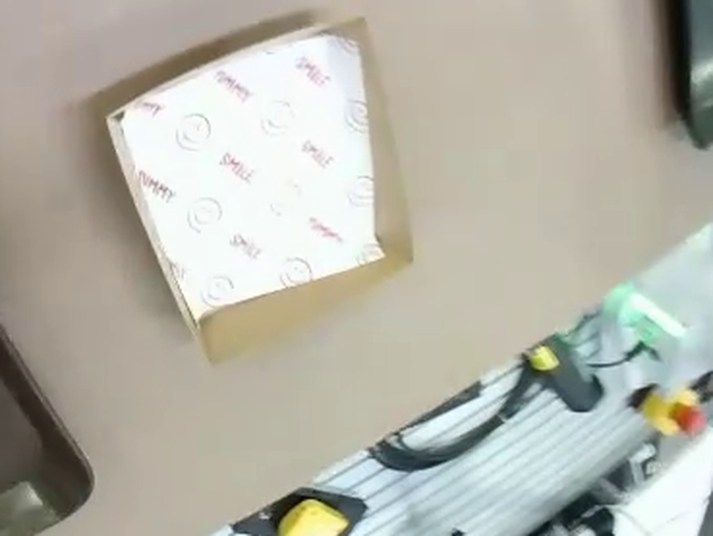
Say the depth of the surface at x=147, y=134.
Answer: Roughly 31.4 centimeters from the viewpoint.
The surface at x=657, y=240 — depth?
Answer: Roughly 57.3 centimeters from the viewpoint.
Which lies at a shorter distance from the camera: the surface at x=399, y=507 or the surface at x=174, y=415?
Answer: The surface at x=174, y=415 is nearer the lens.
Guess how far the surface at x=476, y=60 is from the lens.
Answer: Around 40.5 centimeters.
